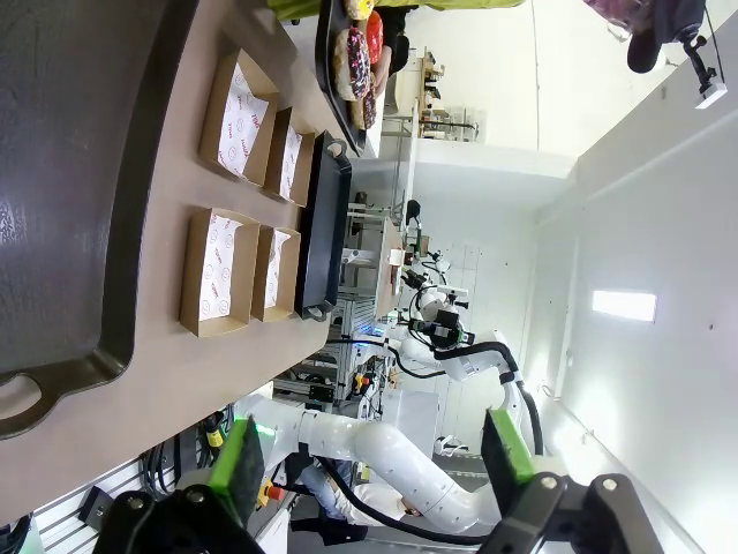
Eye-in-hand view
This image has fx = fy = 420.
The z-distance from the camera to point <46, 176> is 0.23 m.
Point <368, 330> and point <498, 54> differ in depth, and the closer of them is point <368, 330>.
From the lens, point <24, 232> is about 0.22 m away.
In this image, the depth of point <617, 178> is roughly 3.21 m.
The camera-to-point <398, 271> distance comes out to 2.86 m.
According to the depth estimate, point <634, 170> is 2.89 m from the camera.
